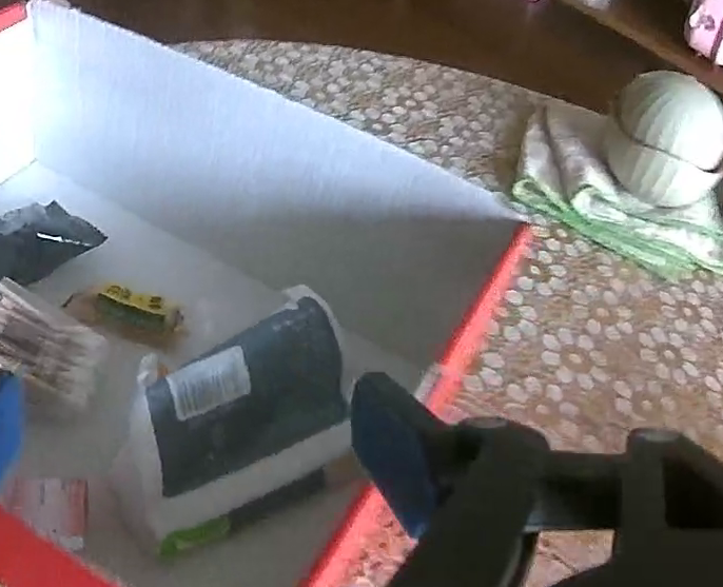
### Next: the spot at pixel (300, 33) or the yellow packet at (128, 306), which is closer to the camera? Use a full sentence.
Measured from the camera, the closer of the spot at pixel (300, 33) and the yellow packet at (128, 306) is the yellow packet at (128, 306).

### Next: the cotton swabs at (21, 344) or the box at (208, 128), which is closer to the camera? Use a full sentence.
Measured from the camera, the closer of the cotton swabs at (21, 344) and the box at (208, 128) is the cotton swabs.

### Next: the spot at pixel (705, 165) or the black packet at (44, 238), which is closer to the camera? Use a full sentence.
Measured from the camera, the closer of the spot at pixel (705, 165) and the black packet at (44, 238) is the black packet at (44, 238).

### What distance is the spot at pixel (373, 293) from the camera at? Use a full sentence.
The distance from the camera to the spot at pixel (373, 293) is 36.9 centimetres.

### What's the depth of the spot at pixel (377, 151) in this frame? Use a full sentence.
Relative to the camera, the spot at pixel (377, 151) sits at a depth of 32.7 centimetres.

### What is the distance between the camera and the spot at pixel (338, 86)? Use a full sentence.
The estimated depth of the spot at pixel (338, 86) from the camera is 55.7 centimetres.

